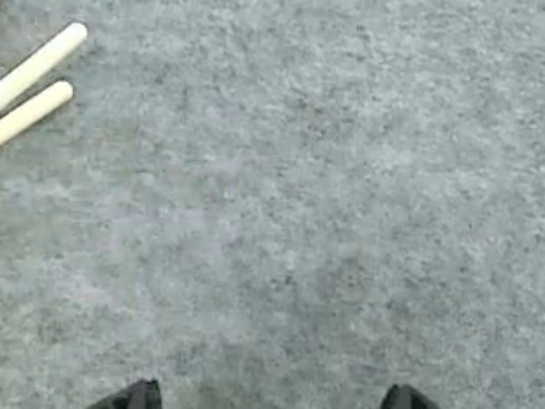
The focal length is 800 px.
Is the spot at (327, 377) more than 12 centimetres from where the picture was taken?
yep
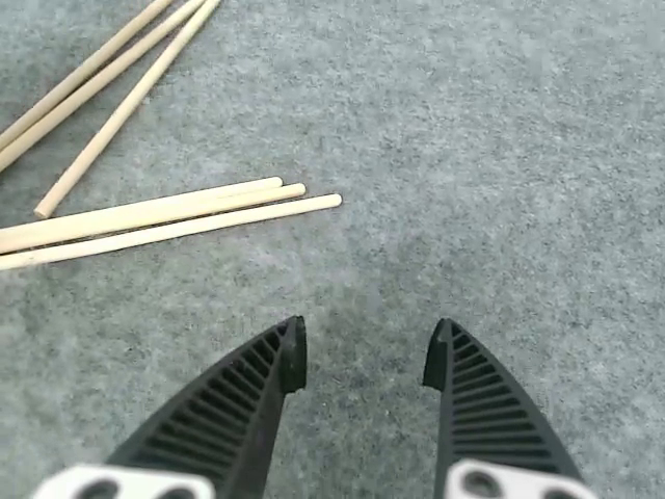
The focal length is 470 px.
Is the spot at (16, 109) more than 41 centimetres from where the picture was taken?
nope
